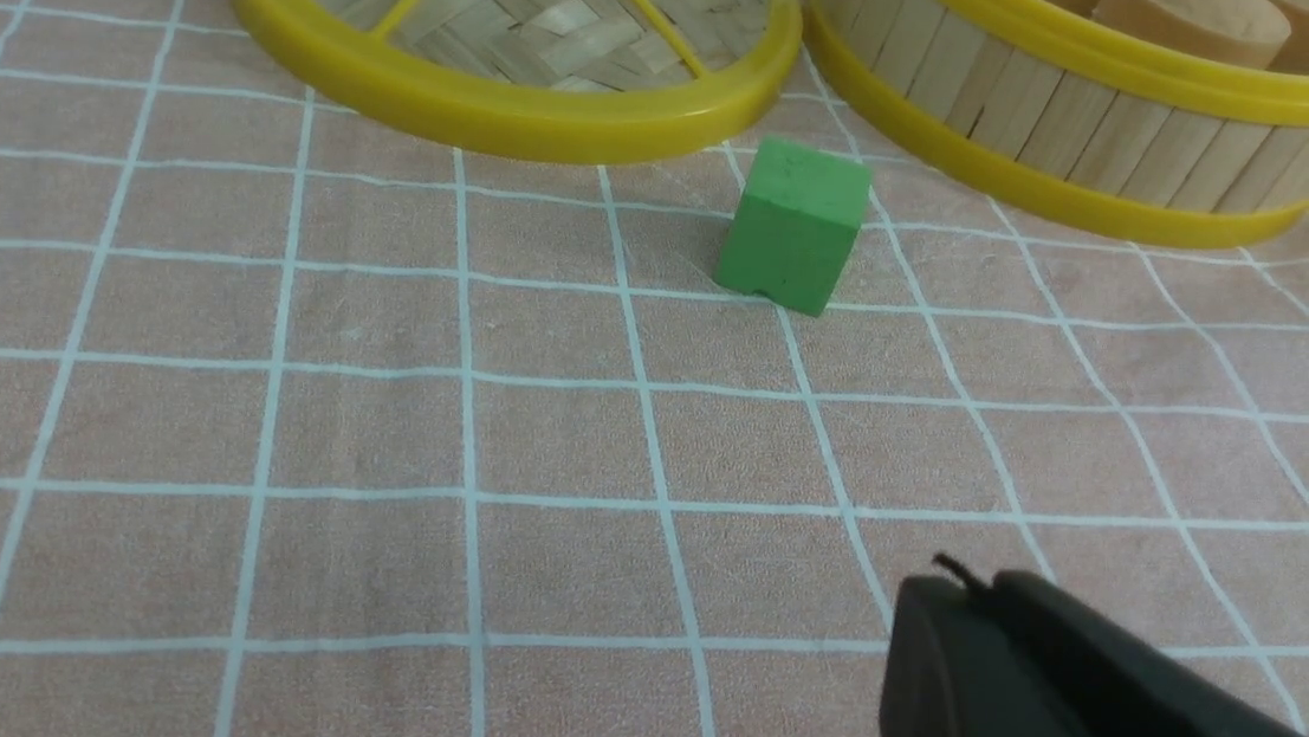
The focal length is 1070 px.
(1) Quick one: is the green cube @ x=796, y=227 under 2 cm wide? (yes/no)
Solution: No.
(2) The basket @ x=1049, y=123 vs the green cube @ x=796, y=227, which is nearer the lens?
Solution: The green cube.
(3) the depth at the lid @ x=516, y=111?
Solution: About 33.8 cm.
